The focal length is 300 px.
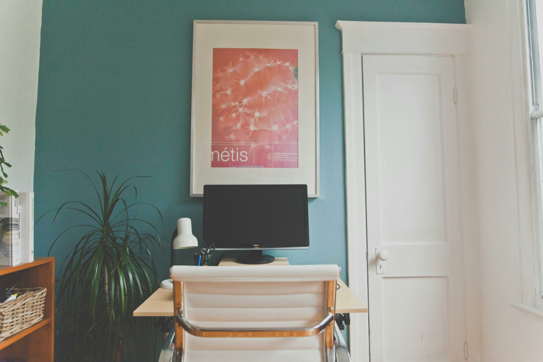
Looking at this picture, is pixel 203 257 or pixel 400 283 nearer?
pixel 203 257

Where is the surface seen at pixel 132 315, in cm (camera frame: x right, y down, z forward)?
(-77, 75, 167)

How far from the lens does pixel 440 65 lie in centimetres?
208

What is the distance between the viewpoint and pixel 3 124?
5.80ft

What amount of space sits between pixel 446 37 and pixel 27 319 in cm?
299

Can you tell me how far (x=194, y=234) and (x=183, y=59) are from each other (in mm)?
1168

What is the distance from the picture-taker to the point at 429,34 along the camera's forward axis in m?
2.08

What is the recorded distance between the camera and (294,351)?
40.7 inches

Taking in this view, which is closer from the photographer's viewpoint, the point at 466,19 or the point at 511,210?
the point at 511,210

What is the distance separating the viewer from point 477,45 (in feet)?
6.61

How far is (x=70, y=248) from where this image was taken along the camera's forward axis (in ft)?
6.32

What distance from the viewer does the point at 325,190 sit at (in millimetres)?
2012

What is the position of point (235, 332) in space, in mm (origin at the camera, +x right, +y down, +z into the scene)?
(-113, 476, 946)

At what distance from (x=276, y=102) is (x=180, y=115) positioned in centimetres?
64

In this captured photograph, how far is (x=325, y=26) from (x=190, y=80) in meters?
0.99

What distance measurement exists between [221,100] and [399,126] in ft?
3.98

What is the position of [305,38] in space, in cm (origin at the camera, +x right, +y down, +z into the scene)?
(23, -96, 204)

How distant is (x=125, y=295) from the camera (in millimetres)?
1645

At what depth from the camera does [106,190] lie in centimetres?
165

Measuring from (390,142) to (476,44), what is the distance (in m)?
0.88

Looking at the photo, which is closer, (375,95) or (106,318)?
(106,318)
